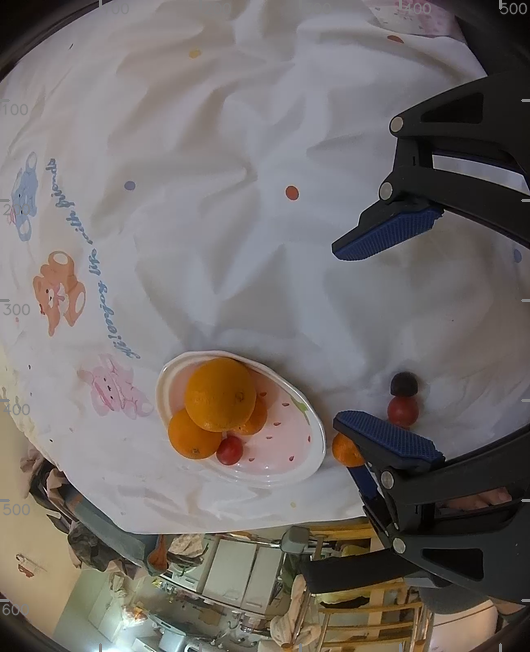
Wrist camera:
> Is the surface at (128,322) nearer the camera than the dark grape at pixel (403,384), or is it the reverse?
The dark grape at pixel (403,384).
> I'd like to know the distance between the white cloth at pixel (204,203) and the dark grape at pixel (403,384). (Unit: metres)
About 0.211 m.
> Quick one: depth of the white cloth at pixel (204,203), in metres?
About 0.163 m.
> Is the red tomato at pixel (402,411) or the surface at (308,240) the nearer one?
The surface at (308,240).
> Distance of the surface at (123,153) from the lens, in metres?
About 0.134 m.
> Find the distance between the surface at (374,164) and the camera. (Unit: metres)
About 0.112 m.
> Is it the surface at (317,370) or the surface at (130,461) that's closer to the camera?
The surface at (317,370).
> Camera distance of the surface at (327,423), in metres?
About 0.236 m.
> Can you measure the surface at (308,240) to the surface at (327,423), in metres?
About 0.173 m.
